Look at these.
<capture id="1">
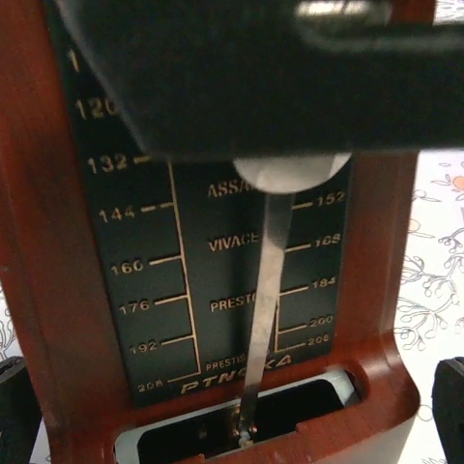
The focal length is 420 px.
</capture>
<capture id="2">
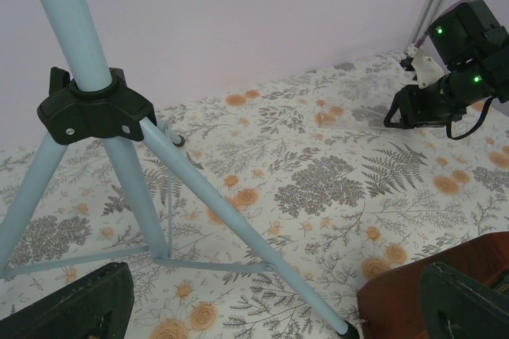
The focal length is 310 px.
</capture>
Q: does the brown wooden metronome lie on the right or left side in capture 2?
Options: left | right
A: right
